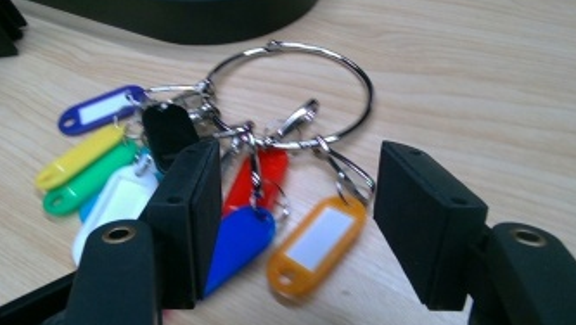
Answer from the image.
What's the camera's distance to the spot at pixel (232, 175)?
approximately 0.166 meters
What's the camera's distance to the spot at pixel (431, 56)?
approximately 0.218 meters
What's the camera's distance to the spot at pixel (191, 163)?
approximately 0.090 meters
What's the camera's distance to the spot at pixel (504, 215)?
approximately 0.155 meters
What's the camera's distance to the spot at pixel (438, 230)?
approximately 0.076 meters
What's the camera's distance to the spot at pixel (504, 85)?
approximately 0.202 meters
